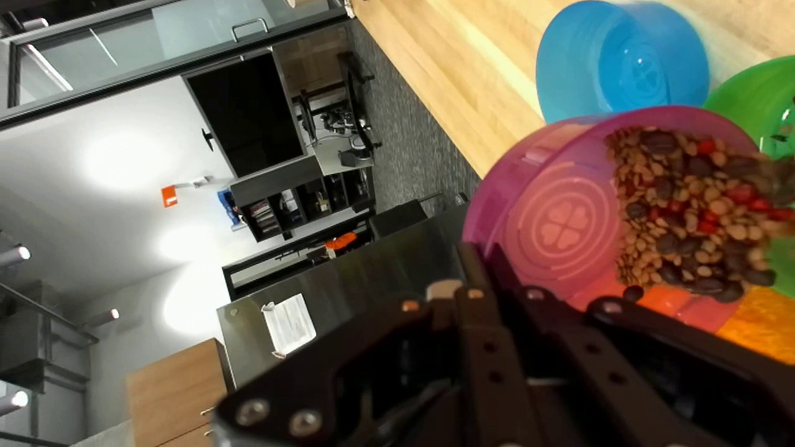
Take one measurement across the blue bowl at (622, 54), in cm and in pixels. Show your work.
True size ≈ 10.8 cm
Opposite edges: (537, 65), (703, 46)
Size in pixels = √((703 − 537)² + (65 − 46)²) = 167 px
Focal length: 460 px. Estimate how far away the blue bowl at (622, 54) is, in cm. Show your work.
Depth = focal length × true size ÷ size in pixels = 460 × 10.8 ÷ 167 = 29.7 cm
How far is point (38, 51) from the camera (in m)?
3.32
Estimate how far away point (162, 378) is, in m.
2.37
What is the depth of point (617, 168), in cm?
19.2
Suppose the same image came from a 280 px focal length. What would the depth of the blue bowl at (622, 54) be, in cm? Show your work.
Depth = focal length × true size ÷ size in pixels = 280 × 10.8 ÷ 167 = 18.1 cm
